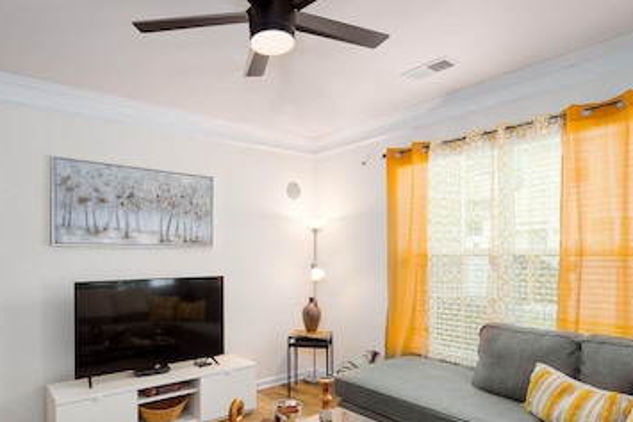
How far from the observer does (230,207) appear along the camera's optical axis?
3992mm

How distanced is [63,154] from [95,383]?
172 centimetres

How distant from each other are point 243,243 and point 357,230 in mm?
1152

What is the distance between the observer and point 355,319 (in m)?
4.22

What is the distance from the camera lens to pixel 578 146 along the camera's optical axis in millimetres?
3060

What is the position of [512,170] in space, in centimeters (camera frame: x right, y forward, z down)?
(137, 334, -25)

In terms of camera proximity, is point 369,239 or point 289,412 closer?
point 289,412

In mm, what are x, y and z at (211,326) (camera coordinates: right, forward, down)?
(-915, 3404, 1003)

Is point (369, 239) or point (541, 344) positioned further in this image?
point (369, 239)

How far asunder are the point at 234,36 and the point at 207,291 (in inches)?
76.5

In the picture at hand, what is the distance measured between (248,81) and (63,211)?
1668 millimetres

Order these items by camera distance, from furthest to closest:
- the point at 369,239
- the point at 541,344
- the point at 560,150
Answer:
the point at 369,239
the point at 560,150
the point at 541,344

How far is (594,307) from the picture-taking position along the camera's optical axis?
2868 millimetres

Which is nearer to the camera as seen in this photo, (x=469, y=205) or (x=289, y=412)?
(x=289, y=412)

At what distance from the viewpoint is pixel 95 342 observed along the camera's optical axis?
2.73 meters

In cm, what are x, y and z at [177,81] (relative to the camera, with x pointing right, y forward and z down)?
(-102, 305, -90)

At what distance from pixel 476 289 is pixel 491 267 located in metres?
0.22

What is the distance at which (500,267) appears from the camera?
10.8ft

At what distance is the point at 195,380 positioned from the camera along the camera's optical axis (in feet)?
10.1

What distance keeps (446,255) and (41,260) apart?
3.14 meters

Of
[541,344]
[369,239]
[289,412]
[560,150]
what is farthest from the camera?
[369,239]

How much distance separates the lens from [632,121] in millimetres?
2897

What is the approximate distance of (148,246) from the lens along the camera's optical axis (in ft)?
11.0
